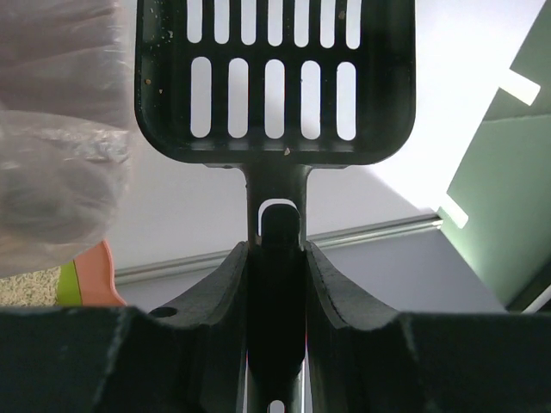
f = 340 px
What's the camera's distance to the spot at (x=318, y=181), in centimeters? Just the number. 69.6
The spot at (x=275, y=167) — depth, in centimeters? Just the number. 12.3
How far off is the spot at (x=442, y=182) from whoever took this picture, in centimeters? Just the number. 79.1
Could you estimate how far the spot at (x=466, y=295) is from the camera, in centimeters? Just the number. 73.8
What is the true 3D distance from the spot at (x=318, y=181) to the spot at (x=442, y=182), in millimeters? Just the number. 318
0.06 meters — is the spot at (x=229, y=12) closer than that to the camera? No
